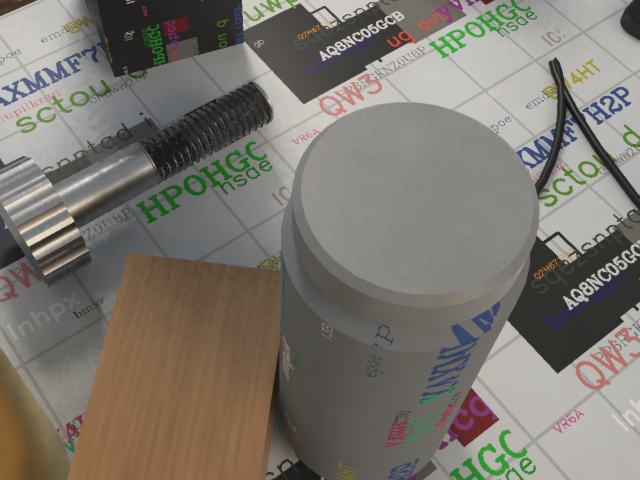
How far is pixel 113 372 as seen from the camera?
27.7 cm

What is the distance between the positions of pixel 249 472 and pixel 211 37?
22.0 centimetres

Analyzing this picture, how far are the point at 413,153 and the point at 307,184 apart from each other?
0.089ft

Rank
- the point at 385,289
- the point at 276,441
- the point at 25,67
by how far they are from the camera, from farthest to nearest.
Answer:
the point at 25,67 > the point at 276,441 > the point at 385,289

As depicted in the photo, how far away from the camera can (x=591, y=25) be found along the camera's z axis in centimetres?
42.9

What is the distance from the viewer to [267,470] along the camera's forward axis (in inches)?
11.89

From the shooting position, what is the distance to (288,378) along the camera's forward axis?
0.25m

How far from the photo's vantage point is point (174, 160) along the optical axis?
33.9cm

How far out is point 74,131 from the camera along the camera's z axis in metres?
0.38

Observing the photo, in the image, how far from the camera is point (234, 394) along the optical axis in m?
0.28

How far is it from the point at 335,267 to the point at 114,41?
9.32 inches

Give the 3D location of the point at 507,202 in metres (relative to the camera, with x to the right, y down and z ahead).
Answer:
(0.043, -0.009, 0.193)

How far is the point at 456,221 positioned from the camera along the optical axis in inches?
7.46

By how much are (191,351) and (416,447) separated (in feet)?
0.27

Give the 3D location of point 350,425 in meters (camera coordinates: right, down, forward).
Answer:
(0.009, 0.054, 0.242)

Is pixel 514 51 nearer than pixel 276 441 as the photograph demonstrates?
No

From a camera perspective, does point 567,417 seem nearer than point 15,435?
No
